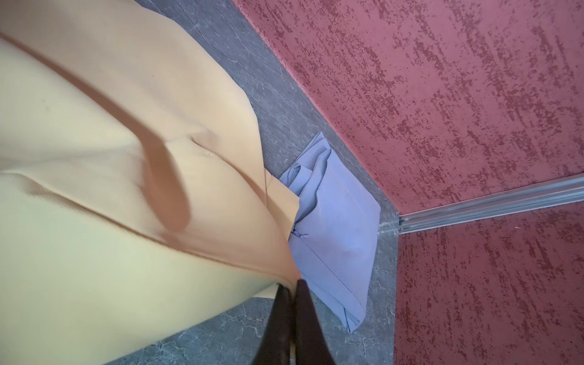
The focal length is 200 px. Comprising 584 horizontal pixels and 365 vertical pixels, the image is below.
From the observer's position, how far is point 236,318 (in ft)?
0.70

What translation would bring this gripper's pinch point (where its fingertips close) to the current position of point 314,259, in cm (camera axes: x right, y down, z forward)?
(3.2, 4.5, 16.5)

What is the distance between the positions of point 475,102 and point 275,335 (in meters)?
0.47

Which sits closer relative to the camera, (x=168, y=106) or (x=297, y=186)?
(x=168, y=106)

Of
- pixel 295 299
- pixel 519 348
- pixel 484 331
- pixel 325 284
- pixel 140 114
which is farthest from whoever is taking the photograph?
pixel 484 331

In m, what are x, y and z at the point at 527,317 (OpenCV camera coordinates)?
(0.380, 0.206, 0.325)

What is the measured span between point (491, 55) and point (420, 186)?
27.5cm

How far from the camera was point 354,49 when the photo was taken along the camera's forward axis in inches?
14.92

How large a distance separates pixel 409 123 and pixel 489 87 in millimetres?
125

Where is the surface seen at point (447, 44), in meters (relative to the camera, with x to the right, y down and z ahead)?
(0.253, -0.199, 0.326)

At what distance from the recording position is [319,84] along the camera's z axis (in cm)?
44.8

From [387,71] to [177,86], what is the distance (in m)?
0.36

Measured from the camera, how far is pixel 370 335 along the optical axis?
32.7 centimetres

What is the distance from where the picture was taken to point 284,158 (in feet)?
1.10

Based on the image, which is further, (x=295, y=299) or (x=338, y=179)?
(x=338, y=179)

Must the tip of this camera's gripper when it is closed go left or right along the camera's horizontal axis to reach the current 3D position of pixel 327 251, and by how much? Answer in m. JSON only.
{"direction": "right", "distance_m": 0.051}

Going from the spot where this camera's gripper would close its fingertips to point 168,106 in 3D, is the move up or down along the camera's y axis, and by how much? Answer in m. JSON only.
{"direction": "up", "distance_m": 0.108}

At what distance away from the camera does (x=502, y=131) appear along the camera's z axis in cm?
37.1

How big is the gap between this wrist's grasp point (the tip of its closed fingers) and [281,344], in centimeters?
3.4

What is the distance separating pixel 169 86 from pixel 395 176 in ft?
1.67

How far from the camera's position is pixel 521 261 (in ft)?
1.22

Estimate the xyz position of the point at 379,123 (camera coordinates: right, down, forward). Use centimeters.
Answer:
(19.8, -11.2, 44.6)

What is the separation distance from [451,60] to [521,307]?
0.40 m

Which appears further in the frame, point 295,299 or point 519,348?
point 519,348

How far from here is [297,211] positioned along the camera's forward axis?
0.27m

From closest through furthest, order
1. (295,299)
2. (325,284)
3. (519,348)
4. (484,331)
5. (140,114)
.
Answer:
(295,299) → (140,114) → (325,284) → (519,348) → (484,331)

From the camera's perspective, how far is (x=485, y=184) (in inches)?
17.49
